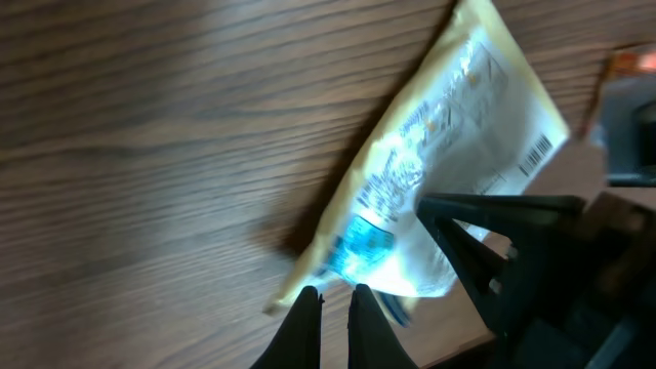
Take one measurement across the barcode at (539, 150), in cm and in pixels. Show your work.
Real span ≈ 2.6 cm
Edges: (523, 172), (548, 138)
Span in pixels = √((548 - 523)² + (172 - 138)²) = 42 px
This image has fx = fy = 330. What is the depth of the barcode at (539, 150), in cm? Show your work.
Distance = focal length × real span / span in pixels = 330 × 2.6 / 42 = 20.4 cm
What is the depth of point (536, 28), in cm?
20.9
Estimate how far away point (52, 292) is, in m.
0.187
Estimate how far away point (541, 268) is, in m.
0.141
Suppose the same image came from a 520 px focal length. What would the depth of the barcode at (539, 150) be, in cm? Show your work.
Distance = focal length × real span / span in pixels = 520 × 2.6 / 42 = 32.2 cm
